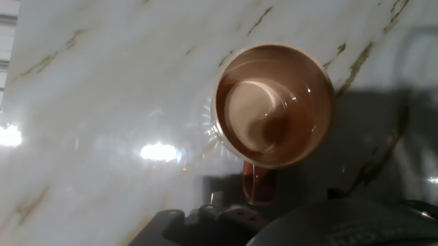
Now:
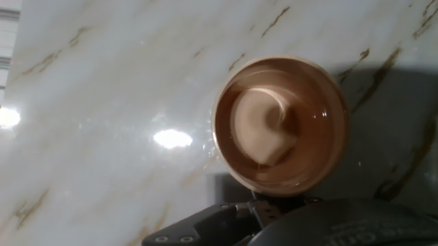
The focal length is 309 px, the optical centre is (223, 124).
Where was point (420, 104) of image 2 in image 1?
[393, 92]
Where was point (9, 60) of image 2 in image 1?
[8, 63]
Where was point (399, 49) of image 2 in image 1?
[372, 43]
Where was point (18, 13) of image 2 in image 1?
[16, 18]
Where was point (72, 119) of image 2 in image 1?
[71, 117]
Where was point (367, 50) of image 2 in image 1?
[344, 44]
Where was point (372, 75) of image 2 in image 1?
[349, 67]
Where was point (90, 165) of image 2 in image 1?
[90, 160]
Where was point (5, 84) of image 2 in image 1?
[3, 86]
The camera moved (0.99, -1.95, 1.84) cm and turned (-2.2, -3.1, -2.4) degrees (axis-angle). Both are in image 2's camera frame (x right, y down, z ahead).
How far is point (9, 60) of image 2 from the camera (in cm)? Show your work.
Match in image 1: (8, 63)
Lens distortion: small
With the camera's turn undone = (8, 63) rotated by (2.2, 3.1, 2.4) degrees = (33, 45)
Shift in x = 33 - 9 = 24 px
Pixels from centre = 33 - 223 = -190 px
Depth = (focal length × move right - pixels from centre × move ahead) / shift = (309 × 0.99 - (-190) × 1.84) / 24 = (305.91 - (-349.6)) / 24 = 655.51 / 24 = 27.3 cm
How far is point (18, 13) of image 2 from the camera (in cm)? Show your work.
Match in image 1: (16, 18)
Lens distortion: small
With the camera's turn undone = (16, 18) rotated by (2.2, 3.1, 2.4) degrees = (41, 0)
Shift in x = 41 - 18 = 23 px
Pixels from centre = 41 - 223 = -182 px
Depth = (focal length × move right - pixels from centre × move ahead) / shift = (309 × 0.99 - (-182) × 1.84) / 23 = (305.91 - (-334.88)) / 23 = 640.79 / 23 = 27.9 cm
